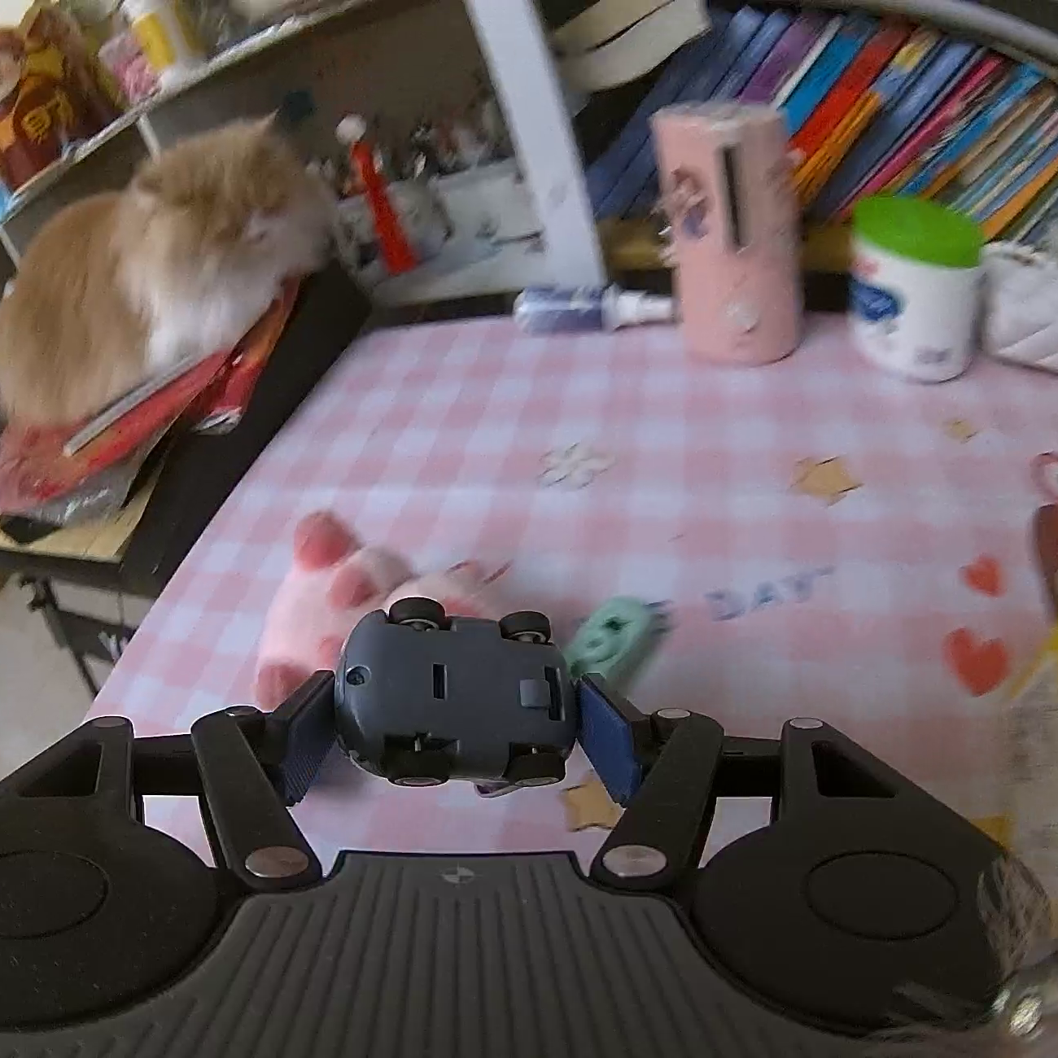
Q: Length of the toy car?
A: about 5.1 cm
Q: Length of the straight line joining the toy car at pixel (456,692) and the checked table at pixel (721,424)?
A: about 27.3 cm
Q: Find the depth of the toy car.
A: about 12.1 cm
